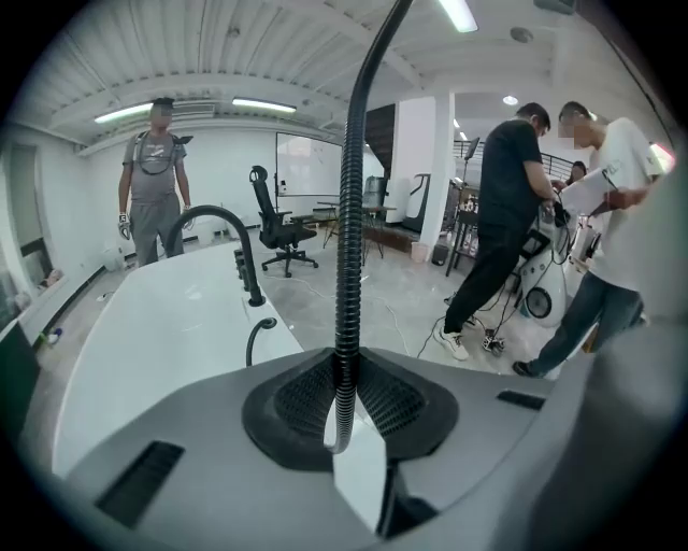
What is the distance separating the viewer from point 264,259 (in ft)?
6.833

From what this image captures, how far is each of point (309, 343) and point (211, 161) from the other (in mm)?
4104

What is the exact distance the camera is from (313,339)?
3.309 ft

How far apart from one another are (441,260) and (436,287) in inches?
30.63

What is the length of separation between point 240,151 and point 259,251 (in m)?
2.615

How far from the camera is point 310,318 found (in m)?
1.188

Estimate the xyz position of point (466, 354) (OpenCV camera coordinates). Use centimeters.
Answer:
(81.6, 55.4, 86.1)

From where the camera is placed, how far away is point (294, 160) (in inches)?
77.21

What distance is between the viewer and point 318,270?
1.886 meters

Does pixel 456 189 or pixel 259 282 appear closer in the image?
pixel 259 282

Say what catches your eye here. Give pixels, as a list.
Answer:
- ribbed hose [348, 216]

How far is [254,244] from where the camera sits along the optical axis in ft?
8.661

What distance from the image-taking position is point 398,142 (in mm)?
2284

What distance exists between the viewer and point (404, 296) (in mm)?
1487

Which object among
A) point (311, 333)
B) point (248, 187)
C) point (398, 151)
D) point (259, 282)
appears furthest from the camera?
point (248, 187)

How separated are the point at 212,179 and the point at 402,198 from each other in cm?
399.8

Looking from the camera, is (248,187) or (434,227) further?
(248,187)

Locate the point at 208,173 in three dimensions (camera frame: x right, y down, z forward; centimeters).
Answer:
(-289.4, -209.1, 256.1)
